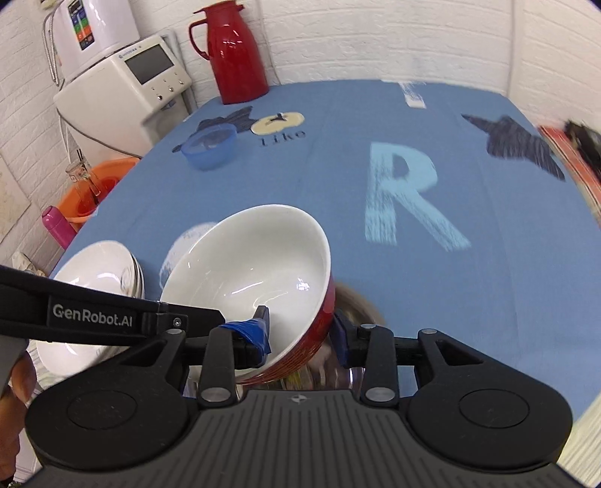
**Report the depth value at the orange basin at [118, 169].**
781 mm

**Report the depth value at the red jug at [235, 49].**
573 mm

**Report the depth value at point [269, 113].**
571 mm

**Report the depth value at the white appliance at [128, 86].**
552 mm

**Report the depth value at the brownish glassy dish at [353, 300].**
199 mm

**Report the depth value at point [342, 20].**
541 mm

